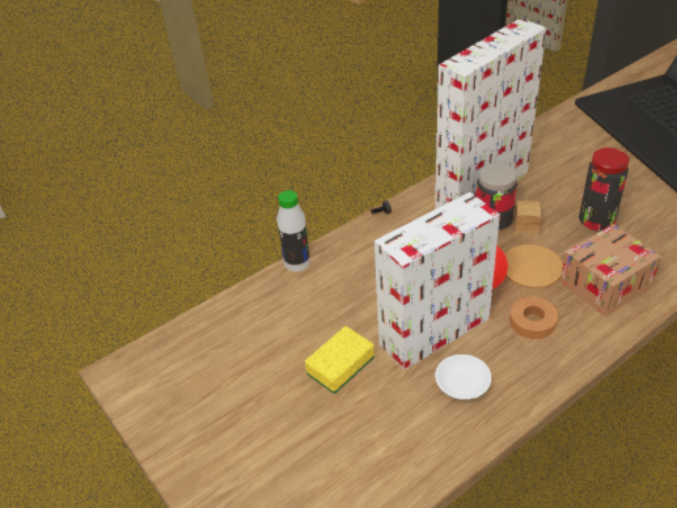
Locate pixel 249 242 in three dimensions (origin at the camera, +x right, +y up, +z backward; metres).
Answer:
(-0.290, 0.036, -2.469)

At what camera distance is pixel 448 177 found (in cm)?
128.5

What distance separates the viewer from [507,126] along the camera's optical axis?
1.291 meters

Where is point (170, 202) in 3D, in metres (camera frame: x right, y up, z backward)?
(-0.585, 0.181, -2.653)

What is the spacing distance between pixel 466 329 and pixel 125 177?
1.944m

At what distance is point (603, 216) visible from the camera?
126.5cm

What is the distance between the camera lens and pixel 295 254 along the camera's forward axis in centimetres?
124.6

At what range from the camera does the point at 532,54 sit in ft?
4.052

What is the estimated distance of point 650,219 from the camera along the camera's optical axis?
1308mm

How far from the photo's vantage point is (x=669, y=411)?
74.39 inches

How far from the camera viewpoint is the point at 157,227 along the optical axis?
8.396ft

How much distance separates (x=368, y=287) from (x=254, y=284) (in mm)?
190

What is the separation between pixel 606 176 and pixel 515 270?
211mm

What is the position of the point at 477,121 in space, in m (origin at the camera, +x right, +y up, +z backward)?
(0.224, 0.215, -1.216)

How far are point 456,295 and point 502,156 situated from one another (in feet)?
1.202

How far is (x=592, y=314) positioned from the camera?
1.158 metres

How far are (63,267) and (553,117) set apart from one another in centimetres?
162.9
